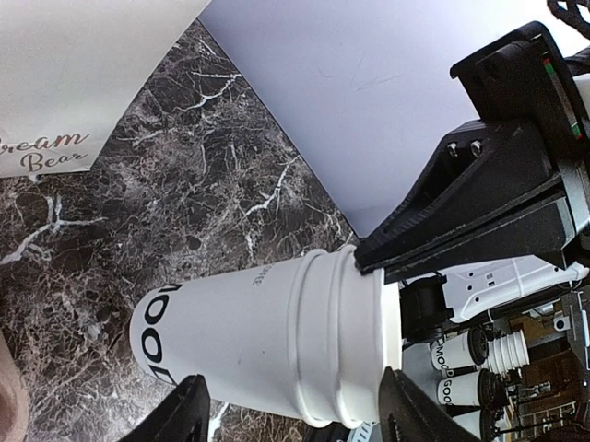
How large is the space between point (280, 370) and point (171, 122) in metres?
0.32

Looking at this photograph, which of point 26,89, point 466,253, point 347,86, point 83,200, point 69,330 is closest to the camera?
point 466,253

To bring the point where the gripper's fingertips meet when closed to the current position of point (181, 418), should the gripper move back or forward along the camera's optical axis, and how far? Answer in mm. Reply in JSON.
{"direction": "back", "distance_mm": 21}

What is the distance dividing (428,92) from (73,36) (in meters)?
0.51

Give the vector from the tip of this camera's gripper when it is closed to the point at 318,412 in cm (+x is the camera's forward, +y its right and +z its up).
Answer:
(1.5, 1.0, -2.0)

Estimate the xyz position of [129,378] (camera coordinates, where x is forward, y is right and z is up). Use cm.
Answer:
(20.7, -12.4, -12.2)

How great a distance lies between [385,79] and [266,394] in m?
0.52

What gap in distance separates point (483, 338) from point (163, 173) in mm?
701

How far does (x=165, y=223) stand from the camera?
29.1 cm

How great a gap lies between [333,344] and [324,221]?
0.41 meters

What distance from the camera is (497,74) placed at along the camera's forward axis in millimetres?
80

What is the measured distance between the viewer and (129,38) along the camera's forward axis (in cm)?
13.4

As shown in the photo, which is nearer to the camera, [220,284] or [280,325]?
[280,325]

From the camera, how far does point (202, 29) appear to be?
18.38 inches

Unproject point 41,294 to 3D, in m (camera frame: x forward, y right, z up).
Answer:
(0.180, -0.181, -0.053)

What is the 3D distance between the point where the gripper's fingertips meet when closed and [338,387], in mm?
18

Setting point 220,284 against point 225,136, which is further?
point 225,136

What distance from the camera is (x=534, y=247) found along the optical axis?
0.283 feet

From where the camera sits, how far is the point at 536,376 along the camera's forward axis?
3173 mm

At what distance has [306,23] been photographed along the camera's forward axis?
486 mm

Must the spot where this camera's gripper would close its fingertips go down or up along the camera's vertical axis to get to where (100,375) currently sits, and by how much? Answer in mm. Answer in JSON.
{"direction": "down", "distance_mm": 61}

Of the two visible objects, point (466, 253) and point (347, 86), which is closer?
point (466, 253)

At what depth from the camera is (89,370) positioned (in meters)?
0.19

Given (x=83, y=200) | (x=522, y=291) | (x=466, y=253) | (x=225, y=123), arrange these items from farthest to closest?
(x=225, y=123) → (x=522, y=291) → (x=83, y=200) → (x=466, y=253)

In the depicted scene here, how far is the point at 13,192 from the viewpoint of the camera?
0.605ft

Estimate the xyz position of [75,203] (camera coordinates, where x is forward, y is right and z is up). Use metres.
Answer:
(0.226, -0.179, 0.016)

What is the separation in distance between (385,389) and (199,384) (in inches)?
2.37
